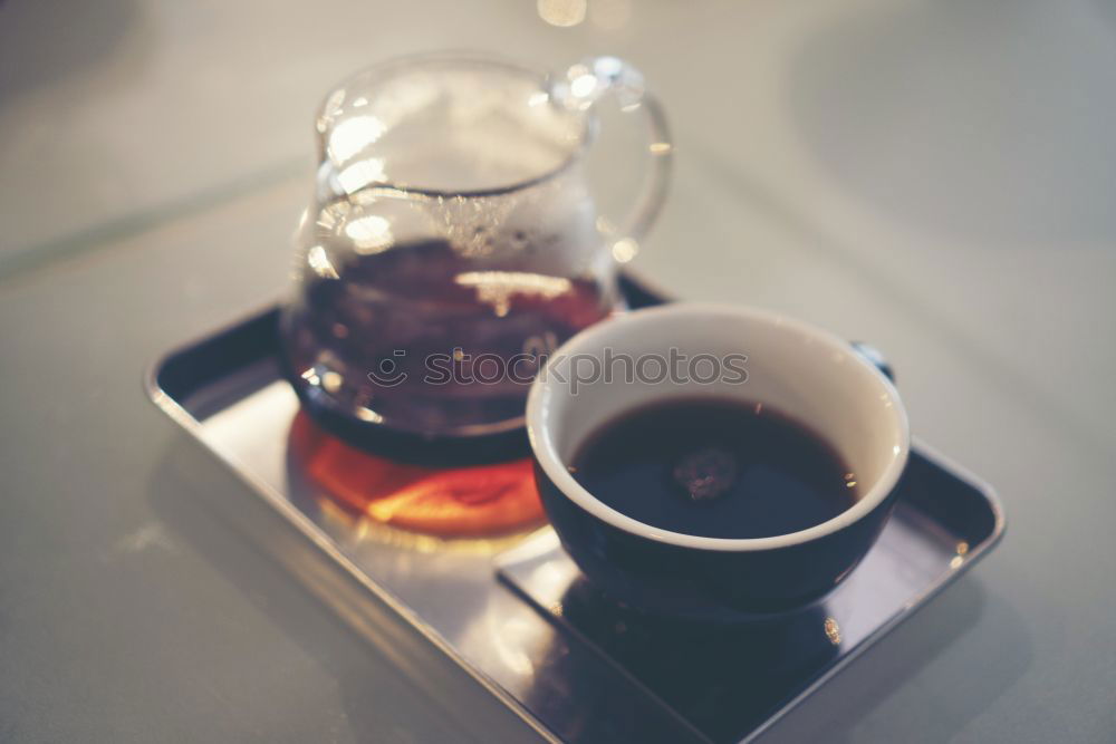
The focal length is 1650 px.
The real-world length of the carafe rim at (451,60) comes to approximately 81 mm.
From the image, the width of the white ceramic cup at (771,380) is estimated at 92 mm.
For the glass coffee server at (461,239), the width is 94 mm.
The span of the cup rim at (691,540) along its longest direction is 91 mm.
